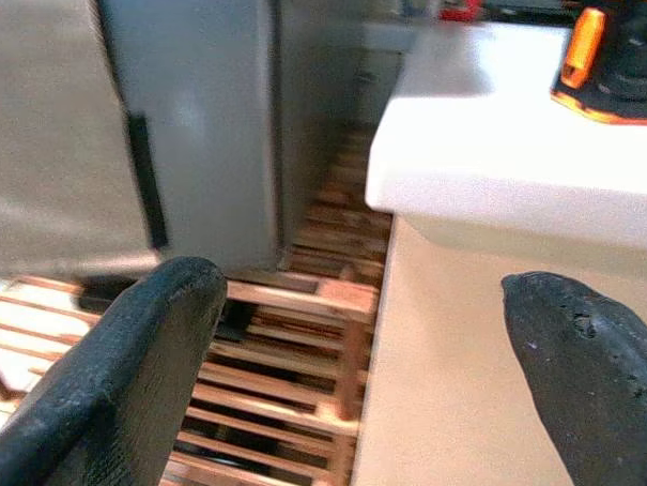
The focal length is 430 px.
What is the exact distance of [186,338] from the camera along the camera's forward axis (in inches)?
3.22

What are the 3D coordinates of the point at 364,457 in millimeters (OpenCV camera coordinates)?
(46, 243, 490)

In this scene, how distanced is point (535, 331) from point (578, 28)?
313 millimetres

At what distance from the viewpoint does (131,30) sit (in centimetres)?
27.5

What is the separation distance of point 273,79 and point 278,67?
0.040 feet

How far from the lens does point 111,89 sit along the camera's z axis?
0.29m

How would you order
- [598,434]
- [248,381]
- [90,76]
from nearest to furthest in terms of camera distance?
[598,434], [90,76], [248,381]

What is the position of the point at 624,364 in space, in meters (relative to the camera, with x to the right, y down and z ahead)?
(0.044, 0.018, 0.063)

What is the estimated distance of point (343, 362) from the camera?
17.65 inches

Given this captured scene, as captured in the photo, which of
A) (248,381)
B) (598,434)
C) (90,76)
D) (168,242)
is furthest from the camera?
(248,381)

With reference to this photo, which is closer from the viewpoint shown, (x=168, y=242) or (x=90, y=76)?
(x=90, y=76)

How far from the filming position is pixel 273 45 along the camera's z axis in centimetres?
30.3

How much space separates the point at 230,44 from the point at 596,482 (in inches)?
11.69

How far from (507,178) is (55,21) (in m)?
0.29

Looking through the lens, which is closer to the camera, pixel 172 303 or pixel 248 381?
pixel 172 303

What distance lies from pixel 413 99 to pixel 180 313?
12.43 inches

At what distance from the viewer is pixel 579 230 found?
10.16 inches

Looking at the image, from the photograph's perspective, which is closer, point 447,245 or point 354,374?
point 447,245

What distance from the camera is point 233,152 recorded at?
33.3 centimetres

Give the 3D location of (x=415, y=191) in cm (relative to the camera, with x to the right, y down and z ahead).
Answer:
(5.8, -3.3, 27.4)

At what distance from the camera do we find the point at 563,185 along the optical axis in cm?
24.8

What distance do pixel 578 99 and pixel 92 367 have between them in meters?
0.36

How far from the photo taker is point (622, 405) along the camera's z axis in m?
0.06
